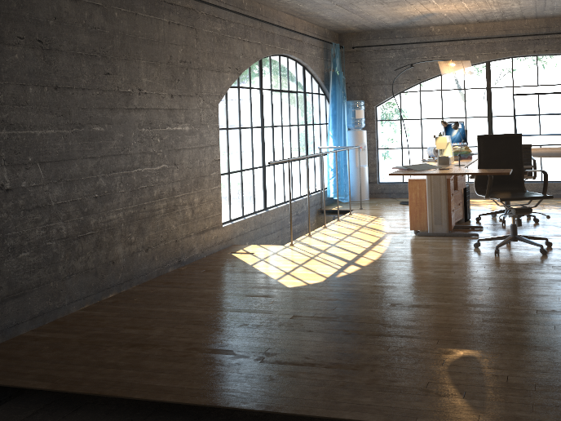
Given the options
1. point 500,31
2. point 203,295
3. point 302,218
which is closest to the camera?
point 203,295

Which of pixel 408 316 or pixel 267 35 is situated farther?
pixel 267 35

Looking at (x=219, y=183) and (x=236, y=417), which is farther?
(x=219, y=183)

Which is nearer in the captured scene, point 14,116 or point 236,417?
point 236,417

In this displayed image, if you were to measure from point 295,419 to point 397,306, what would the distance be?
1.61m

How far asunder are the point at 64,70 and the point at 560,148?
20.2 ft

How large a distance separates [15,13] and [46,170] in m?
0.98

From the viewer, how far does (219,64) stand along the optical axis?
6850mm

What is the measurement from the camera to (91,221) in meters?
5.03

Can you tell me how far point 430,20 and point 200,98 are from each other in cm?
444

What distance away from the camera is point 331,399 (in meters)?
3.21

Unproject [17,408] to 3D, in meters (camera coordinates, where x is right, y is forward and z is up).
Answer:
(-1.20, 3.51, -0.89)

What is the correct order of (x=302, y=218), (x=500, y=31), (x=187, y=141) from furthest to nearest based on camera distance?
(x=500, y=31) → (x=302, y=218) → (x=187, y=141)

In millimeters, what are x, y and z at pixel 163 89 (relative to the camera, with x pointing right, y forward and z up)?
(-961, 5871, 991)

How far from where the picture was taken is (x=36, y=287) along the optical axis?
14.9 feet

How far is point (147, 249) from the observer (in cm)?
573

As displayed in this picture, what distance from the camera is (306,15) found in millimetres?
8727

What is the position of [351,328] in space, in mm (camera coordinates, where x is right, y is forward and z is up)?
(410, 4230, -664)

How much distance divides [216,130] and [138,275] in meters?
1.79

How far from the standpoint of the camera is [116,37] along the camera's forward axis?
17.1ft

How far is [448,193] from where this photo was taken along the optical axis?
7.16 metres

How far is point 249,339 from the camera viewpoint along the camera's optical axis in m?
4.11

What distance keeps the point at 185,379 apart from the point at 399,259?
9.92 feet
